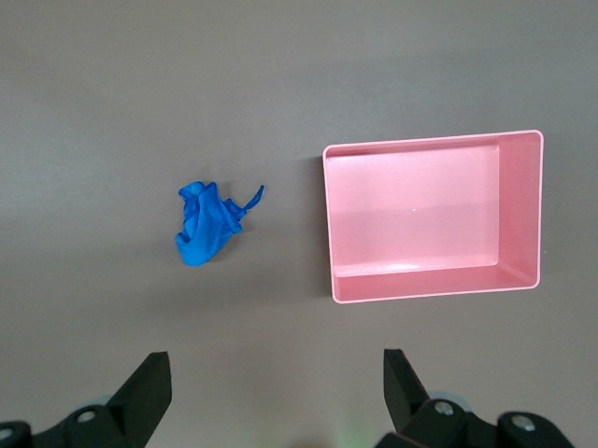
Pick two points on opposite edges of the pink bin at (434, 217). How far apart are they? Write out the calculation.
Real span ≈ 32.6 cm
Edge pixels: (328, 224), (540, 209)
Apparent span = sqrt((540 - 328)^2 + (224 - 209)^2) = 213 px
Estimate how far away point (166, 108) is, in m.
0.605
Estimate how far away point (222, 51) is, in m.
0.589
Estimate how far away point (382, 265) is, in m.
0.645
